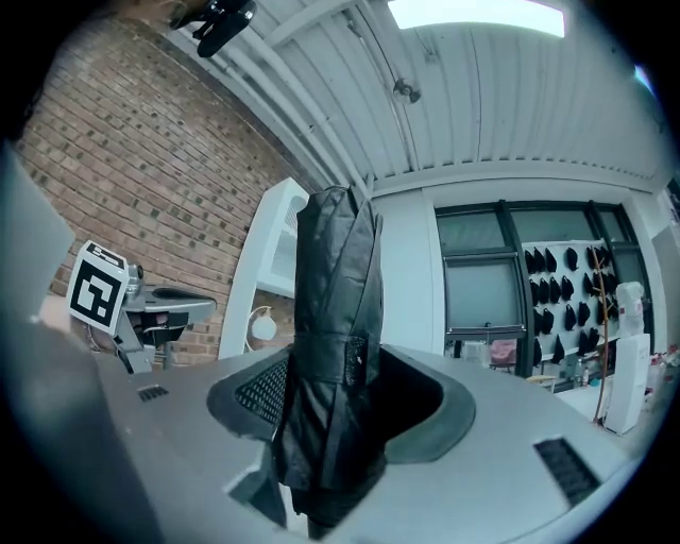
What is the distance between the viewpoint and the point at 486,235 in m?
1.518

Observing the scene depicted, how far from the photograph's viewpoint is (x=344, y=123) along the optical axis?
1270mm

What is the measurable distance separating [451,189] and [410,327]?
1.594m

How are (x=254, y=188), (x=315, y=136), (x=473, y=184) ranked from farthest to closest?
(x=473, y=184) > (x=315, y=136) > (x=254, y=188)

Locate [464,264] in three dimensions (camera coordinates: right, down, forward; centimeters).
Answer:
(136.1, -5.6, 150.5)

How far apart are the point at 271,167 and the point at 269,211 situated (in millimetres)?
562

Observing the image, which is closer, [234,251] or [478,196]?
[234,251]

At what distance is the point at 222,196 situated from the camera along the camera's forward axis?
778 millimetres

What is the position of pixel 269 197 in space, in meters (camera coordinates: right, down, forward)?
(-0.449, -0.454, 0.914)

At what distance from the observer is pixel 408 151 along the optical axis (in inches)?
57.23

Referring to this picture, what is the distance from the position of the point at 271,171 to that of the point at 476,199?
2250mm

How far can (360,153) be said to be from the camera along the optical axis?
159.0 cm

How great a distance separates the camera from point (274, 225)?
776 mm

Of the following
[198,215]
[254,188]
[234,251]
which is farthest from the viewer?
[254,188]

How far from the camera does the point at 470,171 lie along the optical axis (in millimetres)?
1350

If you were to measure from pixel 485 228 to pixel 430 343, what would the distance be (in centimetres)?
154.7

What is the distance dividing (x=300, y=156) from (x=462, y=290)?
2.128m

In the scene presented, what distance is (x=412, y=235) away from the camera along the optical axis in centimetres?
158.5

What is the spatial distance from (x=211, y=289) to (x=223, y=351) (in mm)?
335

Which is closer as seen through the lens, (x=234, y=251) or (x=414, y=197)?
(x=234, y=251)

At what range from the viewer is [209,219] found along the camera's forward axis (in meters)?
0.721

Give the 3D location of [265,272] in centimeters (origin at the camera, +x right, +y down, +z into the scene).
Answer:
(-35.6, 1.6, 71.5)

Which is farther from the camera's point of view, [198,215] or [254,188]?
[254,188]
